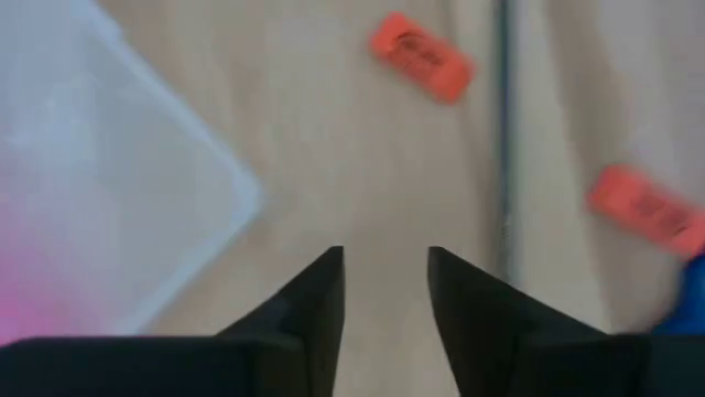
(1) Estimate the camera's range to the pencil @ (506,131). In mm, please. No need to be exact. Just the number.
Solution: 168
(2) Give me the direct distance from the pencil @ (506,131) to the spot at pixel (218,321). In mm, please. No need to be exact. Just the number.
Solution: 167
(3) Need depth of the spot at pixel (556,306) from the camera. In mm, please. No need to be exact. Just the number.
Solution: 164
